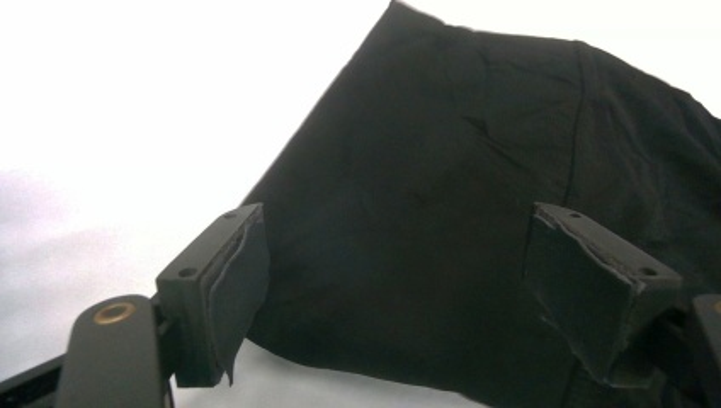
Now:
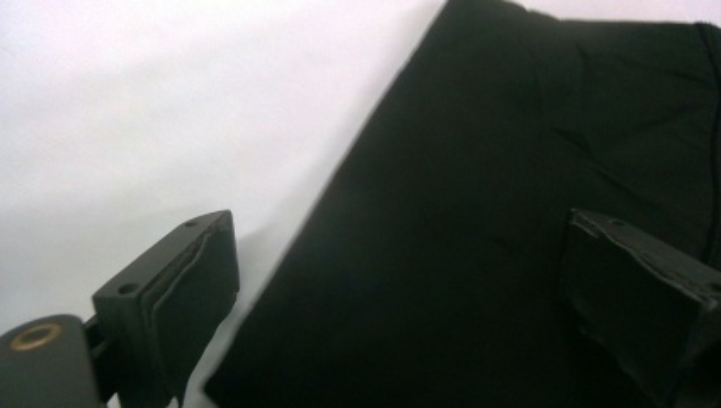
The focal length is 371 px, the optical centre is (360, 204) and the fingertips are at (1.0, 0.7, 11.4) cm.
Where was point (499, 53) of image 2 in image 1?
[424, 56]
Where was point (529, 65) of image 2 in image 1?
[445, 68]
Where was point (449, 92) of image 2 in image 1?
[382, 84]
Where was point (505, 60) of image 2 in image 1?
[429, 61]
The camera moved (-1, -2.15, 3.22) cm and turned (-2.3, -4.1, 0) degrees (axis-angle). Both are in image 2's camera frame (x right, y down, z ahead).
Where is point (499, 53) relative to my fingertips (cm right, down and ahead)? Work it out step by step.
In image 1: (424, 56)
Lens distortion: small
Without the rotation = (424, 56) rotated by (2.3, 4.1, 0) degrees = (453, 36)
Disparity in x = 453 - 499 = -46 px
Pixels from centre = 453 - 360 = 93 px
Depth = (focal length * move right - pixels from centre * move ahead) / disparity = (371 * (-1) - 93 * 3.22) / (-46) = (-371 - 299.46) / (-46) = -670.46 / (-46) = 14.6 cm
Right of the camera = (x - centre x) * depth / focal length = (499 - 360) * 14.6 / 371 = 5.5 cm
Down from the camera = (y - centre y) * depth / focal length = (53 - 204) * 14.6 / 371 = -5.9 cm
Offset = (right, down, depth) - fingertips = (5.5, -5.9, 14.6) - (1.0, 0.7, 11.4) = (4.5, -6.6, 3.2) cm
Between the fingers? no
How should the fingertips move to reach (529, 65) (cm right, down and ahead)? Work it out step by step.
In image 1: (445, 68)
Lens distortion: small
Without the rotation = (445, 68) rotated by (2.3, 4.1, 0) degrees = (475, 48)
Disparity in x = 475 - 529 = -54 px
Pixels from centre = 475 - 360 = 115 px
Depth = (focal length * move right - pixels from centre * move ahead) / disparity = (371 * (-1) - 115 * 3.22) / (-54) = (-371 - 370.3) / (-54) = -741.3 / (-54) = 13.7 cm
Right of the camera = (x - centre x) * depth / focal length = (529 - 360) * 13.7 / 371 = 6.2 cm
Down from the camera = (y - centre y) * depth / focal length = (65 - 204) * 13.7 / 371 = -5.1 cm
Offset = (right, down, depth) - fingertips = (6.2, -5.1, 13.7) - (1.0, 0.7, 11.4) = (5.2, -5.8, 2.3) cm
Between the fingers? no
